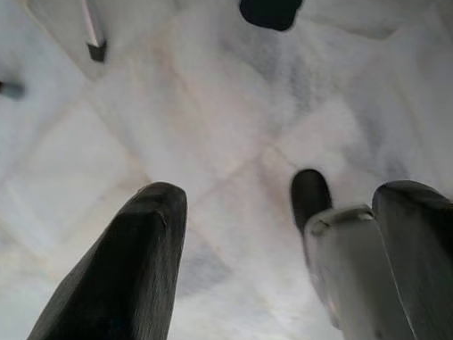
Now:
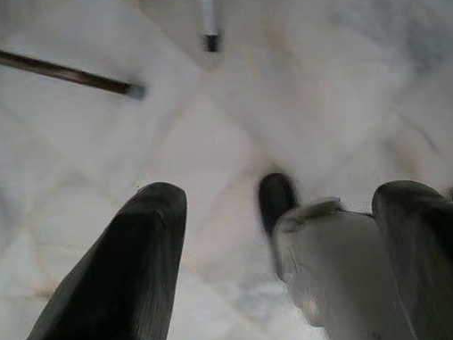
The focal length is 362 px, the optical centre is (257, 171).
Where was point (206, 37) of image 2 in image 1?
[89, 46]
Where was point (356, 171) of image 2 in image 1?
[228, 198]
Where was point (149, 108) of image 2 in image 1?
[27, 108]
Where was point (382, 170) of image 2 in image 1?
[252, 200]
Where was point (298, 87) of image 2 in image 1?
[179, 108]
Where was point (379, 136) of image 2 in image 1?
[254, 166]
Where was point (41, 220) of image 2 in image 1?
out of view
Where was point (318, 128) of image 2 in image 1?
[195, 151]
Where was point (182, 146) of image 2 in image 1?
[57, 151]
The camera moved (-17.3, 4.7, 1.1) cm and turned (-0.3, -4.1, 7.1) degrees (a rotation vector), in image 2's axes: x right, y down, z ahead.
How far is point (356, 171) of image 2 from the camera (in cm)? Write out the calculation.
In image 1: (228, 198)
Lens distortion: small
With the camera's turn undone = (228, 198) rotated by (0.3, 4.1, -7.1) degrees = (257, 198)
Parallax in x = 257 - 356 = -99 px
Pixels from centre = 257 - 257 = 0 px
Depth = (focal length * move right - pixels from centre * move ahead) / parallax = (362 * (-17.3) - 0 * 1.1) / (-99) = (-6262.6 - 0) / (-99) = -6262.6 / (-99) = 63.3 cm
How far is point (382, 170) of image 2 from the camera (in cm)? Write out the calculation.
In image 1: (252, 200)
Lens distortion: small
With the camera's turn undone = (252, 200) rotated by (0.3, 4.1, -7.1) degrees = (281, 197)
Parallax in x = 281 - 382 = -101 px
Pixels from centre = 281 - 257 = 24 px
Depth = (focal length * move right - pixels from centre * move ahead) / parallax = (362 * (-17.3) - 24 * 1.1) / (-101) = (-6262.6 - 26.4) / (-101) = -6289 / (-101) = 62.3 cm
